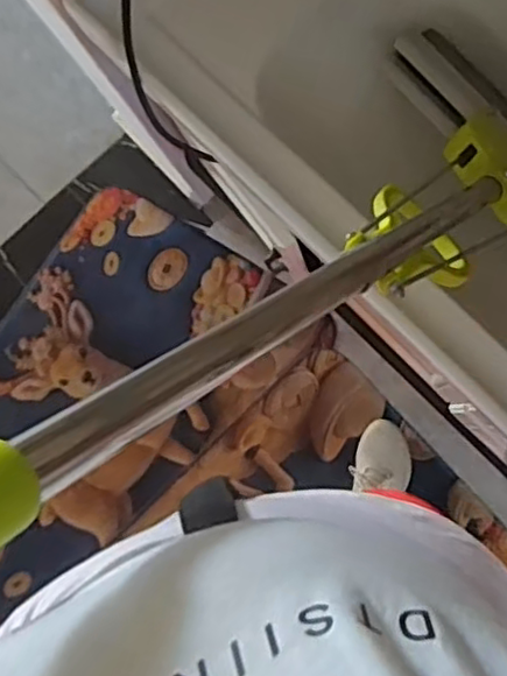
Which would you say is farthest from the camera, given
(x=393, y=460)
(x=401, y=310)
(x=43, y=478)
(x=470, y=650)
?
(x=393, y=460)

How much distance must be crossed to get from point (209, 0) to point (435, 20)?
0.252 meters

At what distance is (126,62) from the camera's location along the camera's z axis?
27.40 inches

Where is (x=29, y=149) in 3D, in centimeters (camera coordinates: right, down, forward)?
(-47.0, -40.4, 157.9)

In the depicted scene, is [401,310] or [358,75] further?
[358,75]

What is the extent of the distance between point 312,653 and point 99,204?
4.697ft

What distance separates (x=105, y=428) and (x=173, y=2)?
566 millimetres

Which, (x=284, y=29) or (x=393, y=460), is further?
(x=393, y=460)

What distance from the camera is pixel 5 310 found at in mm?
1585

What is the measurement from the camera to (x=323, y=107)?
75.9 cm

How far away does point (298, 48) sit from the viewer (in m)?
0.730

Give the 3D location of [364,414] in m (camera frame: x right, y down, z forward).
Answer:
(0.217, 0.143, 1.434)

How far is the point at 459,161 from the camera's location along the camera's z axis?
683 mm

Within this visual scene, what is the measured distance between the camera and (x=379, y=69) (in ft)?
2.475

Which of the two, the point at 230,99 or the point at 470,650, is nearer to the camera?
the point at 470,650

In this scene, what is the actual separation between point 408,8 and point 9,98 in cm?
110.3

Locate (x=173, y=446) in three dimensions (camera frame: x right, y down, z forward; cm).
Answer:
(-14.8, 20.1, 149.5)

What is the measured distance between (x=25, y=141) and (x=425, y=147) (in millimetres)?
1070

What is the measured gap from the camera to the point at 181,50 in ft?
2.385

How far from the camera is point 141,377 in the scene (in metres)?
0.321

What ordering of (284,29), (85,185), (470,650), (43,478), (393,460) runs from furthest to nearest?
(85,185) > (393,460) > (284,29) > (43,478) > (470,650)

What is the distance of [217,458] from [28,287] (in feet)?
1.734

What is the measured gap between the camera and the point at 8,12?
159.9cm
